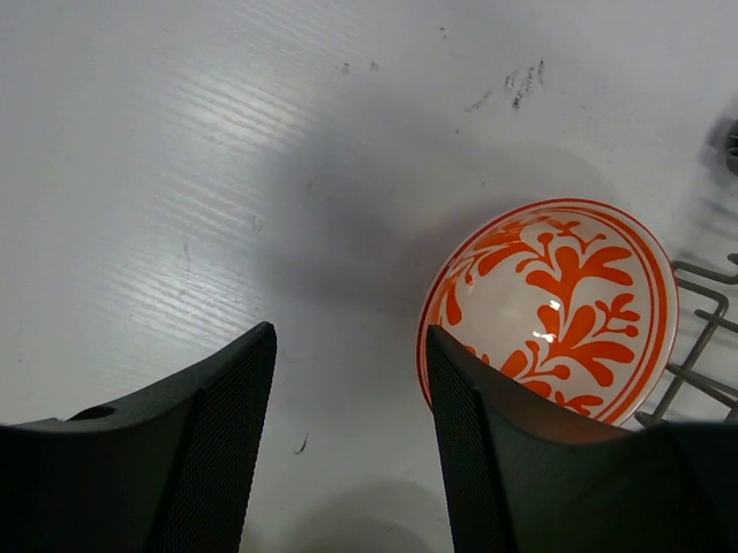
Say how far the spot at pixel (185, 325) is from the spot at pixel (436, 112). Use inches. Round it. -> 6
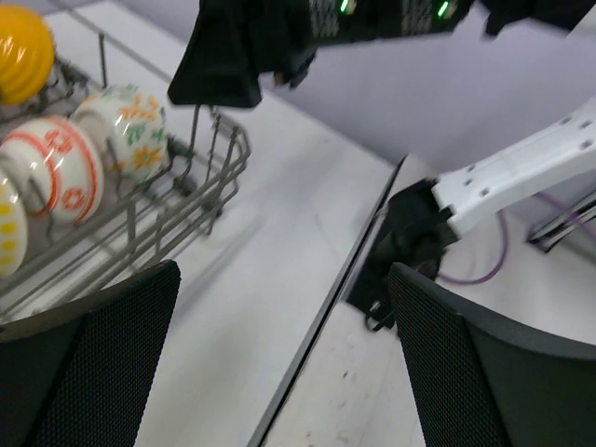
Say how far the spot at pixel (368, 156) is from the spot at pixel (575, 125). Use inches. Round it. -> 15
